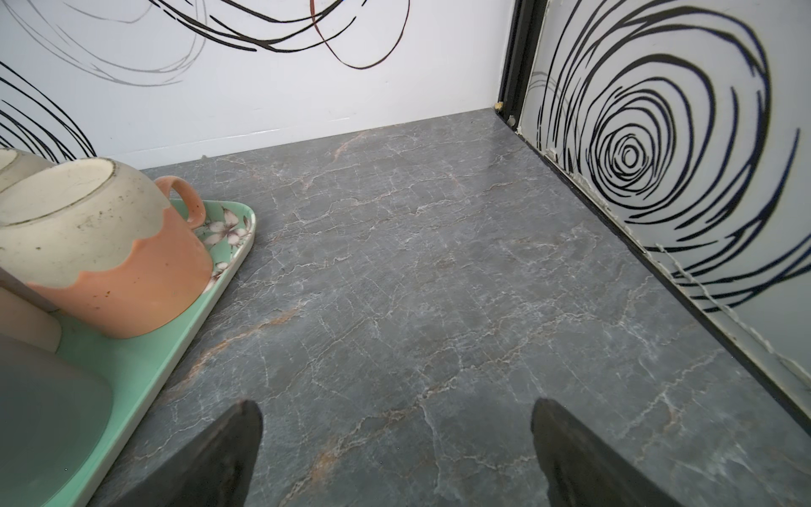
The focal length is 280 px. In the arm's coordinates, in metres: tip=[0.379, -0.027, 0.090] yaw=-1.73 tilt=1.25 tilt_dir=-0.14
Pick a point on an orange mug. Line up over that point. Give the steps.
Orange mug: at (109, 245)
Spot straight below the gripper: (406, 467)
Error right in the picture ≈ -0.181 m
Error up in the picture ≈ 0.093 m
Picture right, in the arm's axes = (cos(yaw), sin(yaw)) = (cos(-1.73), sin(-1.73)) = (-0.159, -0.987)
Picture up, in the arm's axes = (-sin(yaw), cos(yaw)) = (0.987, -0.159)
Move = error right × picture right + error up × picture up = -0.181 × (-0.159, -0.987) + 0.093 × (0.987, -0.159) = (0.121, 0.164) m
New position = tip + move = (0.379, -0.027) + (0.121, 0.164) = (0.500, 0.137) m
Distance to move = √(0.121² + 0.164²) = 0.204 m
Lined up already (within 0.02 m)? 0.204 ≥ 0.02, so no
